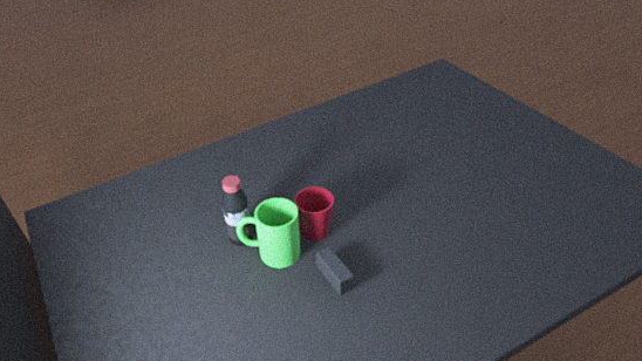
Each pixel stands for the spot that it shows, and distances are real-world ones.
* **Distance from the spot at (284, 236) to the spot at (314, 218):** 7 centimeters
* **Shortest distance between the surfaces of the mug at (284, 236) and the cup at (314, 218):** 1 centimeter
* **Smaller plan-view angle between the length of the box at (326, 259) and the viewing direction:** 31°
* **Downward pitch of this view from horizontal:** 41°
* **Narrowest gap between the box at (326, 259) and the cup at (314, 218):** 4 centimeters
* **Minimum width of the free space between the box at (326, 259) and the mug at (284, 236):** 4 centimeters
